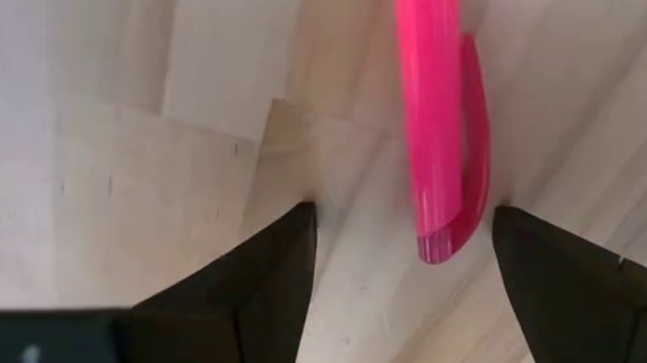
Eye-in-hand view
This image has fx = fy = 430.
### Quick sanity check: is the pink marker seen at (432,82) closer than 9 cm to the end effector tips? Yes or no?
yes

